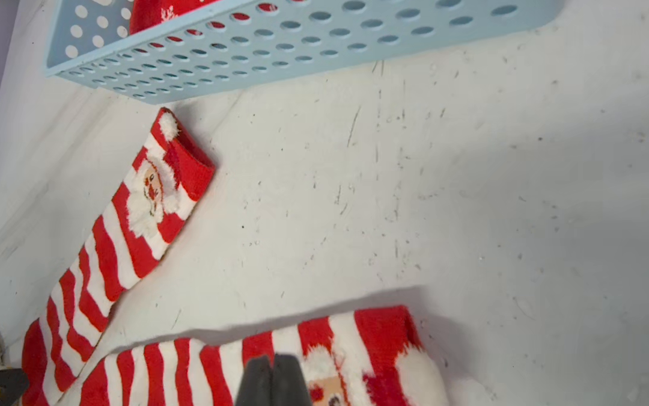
**Is it the case that the point at (293, 36) lies farther from the camera than the point at (139, 355)?
Options: Yes | No**
No

**ok so the point at (493, 116) and the point at (11, 147), which one is further away from the camera in this shot
Options: the point at (11, 147) | the point at (493, 116)**
the point at (11, 147)

**What's the camera's distance to the point at (498, 198)?
Options: 17 cm | 7 cm | 11 cm**
17 cm

**need distance the point at (11, 147) to the point at (293, 36)
Options: 24 cm | 50 cm**
50 cm

**Which is further into the scene, the point at (311, 118) or the point at (406, 160)?
Options: the point at (311, 118) | the point at (406, 160)**
the point at (311, 118)

**Length of the straight line joining the point at (406, 160) and the point at (498, 198)?
Options: 2 cm | 4 cm**
4 cm

